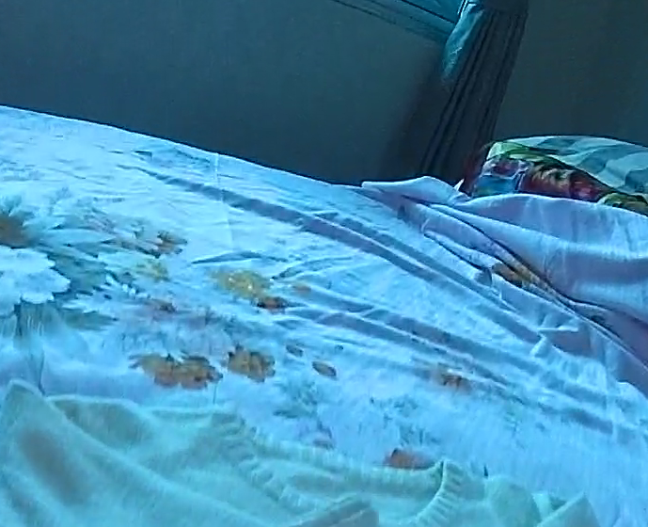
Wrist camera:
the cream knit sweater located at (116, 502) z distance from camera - 0.311 m
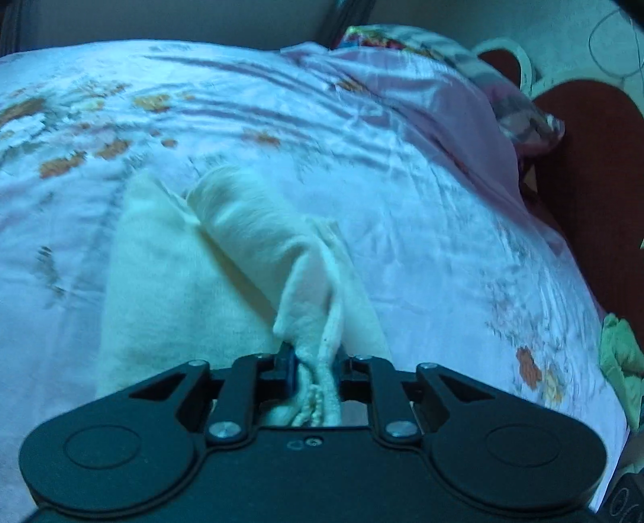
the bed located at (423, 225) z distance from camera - 0.386 m
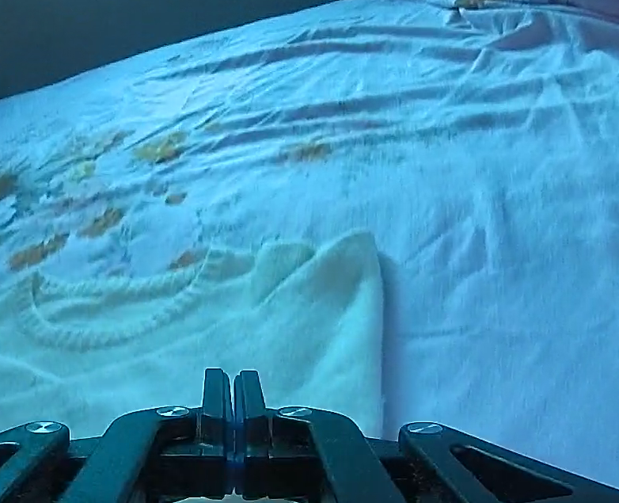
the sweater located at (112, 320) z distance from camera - 0.395 m
